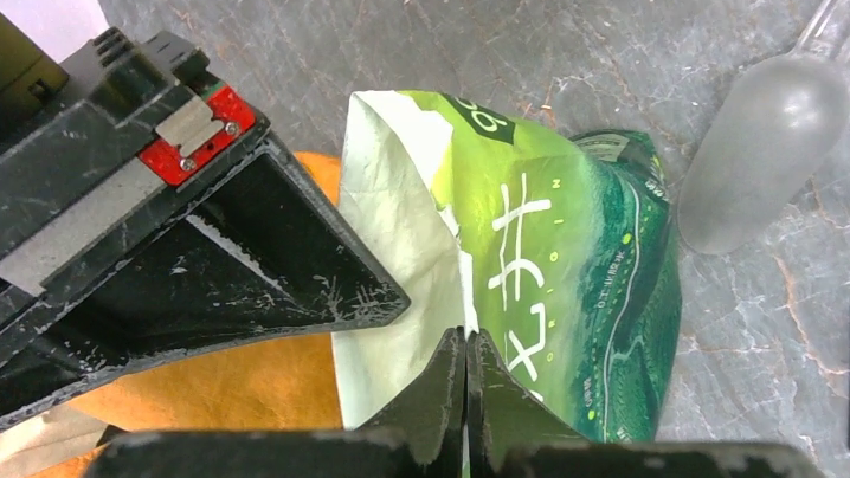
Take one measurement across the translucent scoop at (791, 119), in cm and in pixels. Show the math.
True size ≈ 5.8 cm
Edges: (735, 82), (832, 147)
Apparent size = √((832 − 735)² + (147 − 82)²) = 117 px
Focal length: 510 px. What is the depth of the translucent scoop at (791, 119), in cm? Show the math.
Depth = focal length × true size ÷ apparent size = 510 × 5.8 ÷ 117 = 25.3 cm
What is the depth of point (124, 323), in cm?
11.6
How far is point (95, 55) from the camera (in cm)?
10.7
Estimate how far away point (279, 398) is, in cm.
26.1
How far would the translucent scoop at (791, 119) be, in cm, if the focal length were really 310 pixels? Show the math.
Depth = focal length × true size ÷ apparent size = 310 × 5.8 ÷ 117 = 15.4 cm
